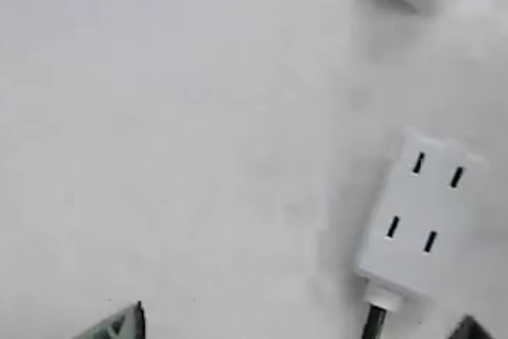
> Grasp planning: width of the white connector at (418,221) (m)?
around 0.027 m
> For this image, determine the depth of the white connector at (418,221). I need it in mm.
around 207 mm
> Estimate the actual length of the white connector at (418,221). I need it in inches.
around 2.1 in
